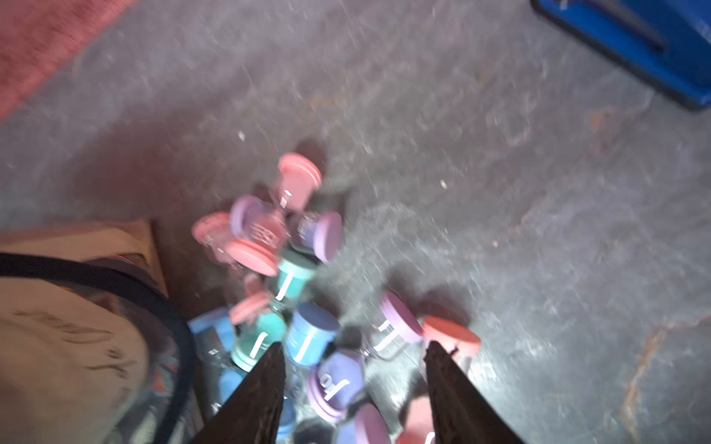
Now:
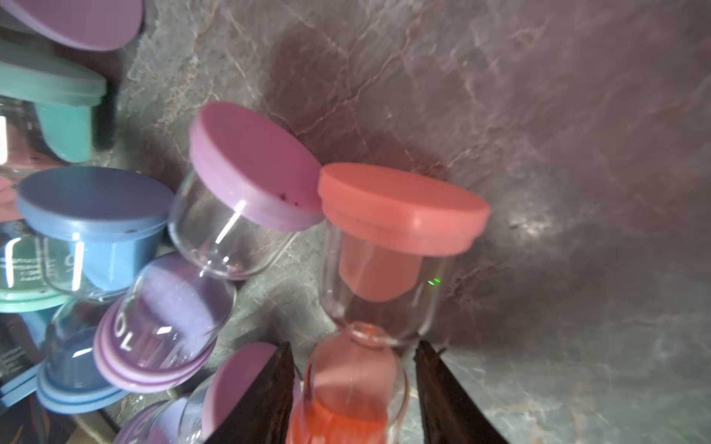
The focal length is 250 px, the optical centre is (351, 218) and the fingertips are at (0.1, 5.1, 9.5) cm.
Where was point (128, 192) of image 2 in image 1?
[327, 318]
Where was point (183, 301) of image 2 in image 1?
[354, 370]
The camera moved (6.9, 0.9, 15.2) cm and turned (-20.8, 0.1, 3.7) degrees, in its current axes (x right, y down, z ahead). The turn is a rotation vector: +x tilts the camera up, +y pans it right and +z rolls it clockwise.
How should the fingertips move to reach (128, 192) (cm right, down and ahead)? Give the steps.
Same point in image 1: (327, 318)
Lens distortion: small
With the camera's turn undone = (327, 318) rotated by (20.8, -0.1, -3.7) degrees = (332, 224)
Disparity in x = 332 - 128 = 204 px
Pixels from centre = 332 - 351 = -19 px
Depth = (focal length · move right - pixels from centre · move ahead) / disparity = (250 · 6.9 - (-19) · 15.2) / 204 = (1725 - (-288.8)) / 204 = 2013.8 / 204 = 9.9 cm
Right of the camera = (x - centre x) · depth / focal length = (128 - 351) · 9.9 / 250 = -8.8 cm
Down from the camera = (y - centre y) · depth / focal length = (192 - 218) · 9.9 / 250 = -1.0 cm
Offset = (right, down, depth) - fingertips = (-8.8, -1.0, 9.9) - (0.1, 5.1, 9.5) = (-8.9, -6.1, 0.4) cm
Between the fingers? no
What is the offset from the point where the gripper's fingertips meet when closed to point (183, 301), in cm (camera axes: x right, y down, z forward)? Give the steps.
Same point in image 1: (354, 370)
Lens distortion: small
With the camera's turn undone = (354, 370) rotated by (20.8, -0.1, -3.7) degrees = (359, 264)
Disparity in x = 359 - 183 = 176 px
Pixels from centre = 359 - 351 = 8 px
Depth = (focal length · move right - pixels from centre · move ahead) / disparity = (250 · 6.9 - 8 · 15.2) / 176 = (1725 - 121.6) / 176 = 1603.4 / 176 = 9.1 cm
Right of the camera ≈ -6.1 cm
Down from the camera ≈ 2.8 cm
Offset = (right, down, depth) - fingertips = (-6.1, 2.8, 9.1) - (0.1, 5.1, 9.5) = (-6.2, -2.3, -0.4) cm
Between the fingers? no
